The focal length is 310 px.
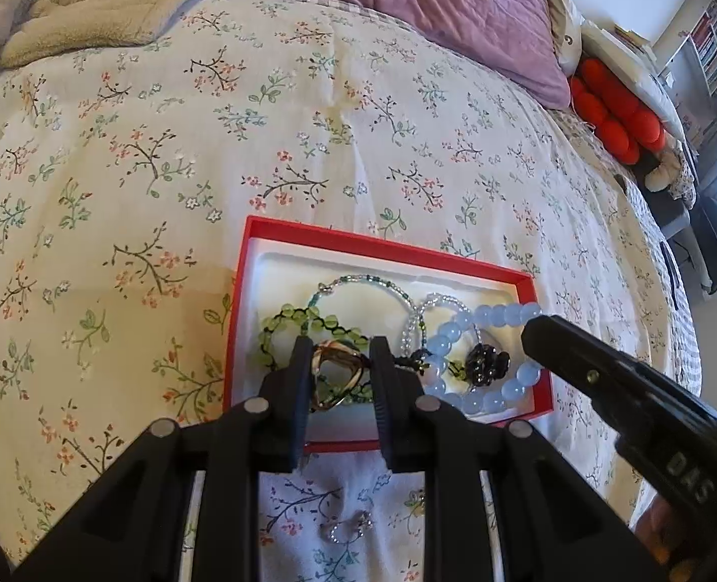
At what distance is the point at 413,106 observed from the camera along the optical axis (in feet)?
0.92

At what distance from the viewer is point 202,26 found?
0.648 ft

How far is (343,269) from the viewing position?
0.487 ft

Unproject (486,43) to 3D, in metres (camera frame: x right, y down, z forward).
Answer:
(0.265, -0.479, 0.425)

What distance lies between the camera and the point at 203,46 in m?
0.19

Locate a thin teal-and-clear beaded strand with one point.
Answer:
(372, 282)

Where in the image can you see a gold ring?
(334, 380)

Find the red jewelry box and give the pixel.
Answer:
(378, 243)

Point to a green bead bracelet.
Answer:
(283,319)

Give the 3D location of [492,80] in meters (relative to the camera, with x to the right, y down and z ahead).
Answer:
(0.222, -0.330, 0.378)

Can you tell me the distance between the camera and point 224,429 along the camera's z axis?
0.07m

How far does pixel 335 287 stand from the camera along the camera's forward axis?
0.14 m

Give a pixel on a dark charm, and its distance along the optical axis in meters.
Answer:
(488,364), 0.158 meters

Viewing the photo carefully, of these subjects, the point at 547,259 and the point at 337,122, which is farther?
the point at 547,259

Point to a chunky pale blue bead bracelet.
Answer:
(494, 316)

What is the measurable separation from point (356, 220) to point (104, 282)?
0.17 meters

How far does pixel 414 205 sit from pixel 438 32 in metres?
0.44

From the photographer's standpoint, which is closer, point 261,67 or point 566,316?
point 261,67

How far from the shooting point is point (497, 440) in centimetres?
7.0

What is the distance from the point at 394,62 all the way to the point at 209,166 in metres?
0.24

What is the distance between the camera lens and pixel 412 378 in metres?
0.09

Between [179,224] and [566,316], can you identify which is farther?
[566,316]

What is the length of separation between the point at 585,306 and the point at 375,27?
432 millimetres
